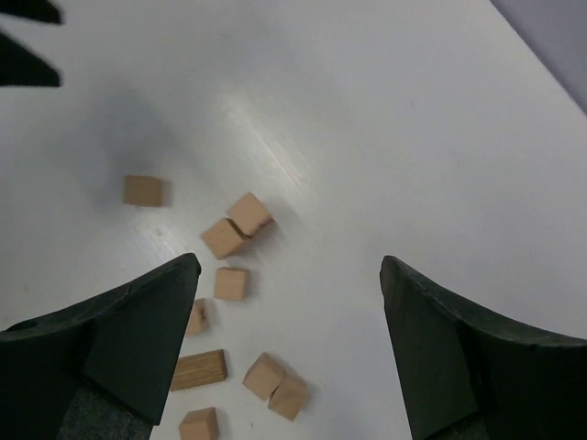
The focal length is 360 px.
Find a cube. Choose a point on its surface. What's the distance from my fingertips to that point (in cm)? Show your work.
Where the fingertips would meet: pixel (288, 263), depth ≈ 14.9 cm
Cube: pixel (266, 375), depth ≈ 36.0 cm
Ahead = object depth - fingertip depth = 36.0 - 14.9 = 21.1 cm
Right of the fingertips ≈ -2.9 cm
Down from the fingertips ≈ 13.9 cm
Straight-line distance = √(ahead² + right² + down²) = √(21.1² + (-2.9)² + 13.9²) = 25.4 cm
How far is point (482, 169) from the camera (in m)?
0.40
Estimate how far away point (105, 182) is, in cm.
40.3
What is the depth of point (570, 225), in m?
0.39
